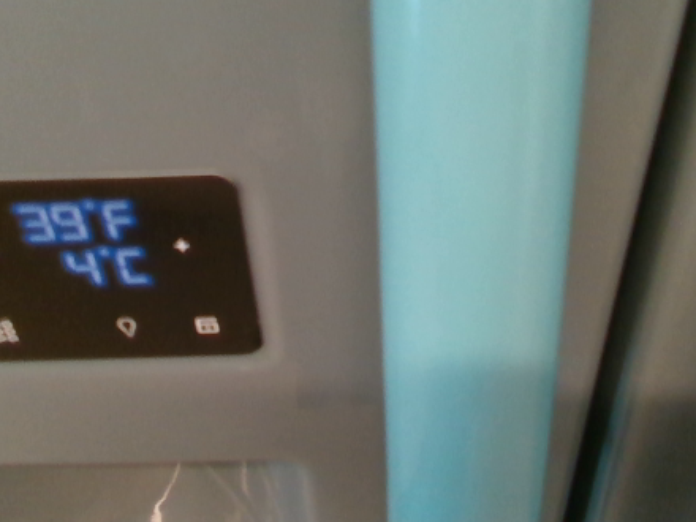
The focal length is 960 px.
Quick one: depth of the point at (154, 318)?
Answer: Maybe 6.1 inches.
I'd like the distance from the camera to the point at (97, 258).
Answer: It's 5.9 inches away.
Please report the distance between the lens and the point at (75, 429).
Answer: Maybe 6.3 inches.
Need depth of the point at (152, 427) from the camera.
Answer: About 6.3 inches.
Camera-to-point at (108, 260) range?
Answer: The depth is 5.9 inches.
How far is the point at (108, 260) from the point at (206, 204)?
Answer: Roughly 0.8 inches in a straight line.
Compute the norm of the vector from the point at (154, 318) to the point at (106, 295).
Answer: Looks like 0.3 inches.
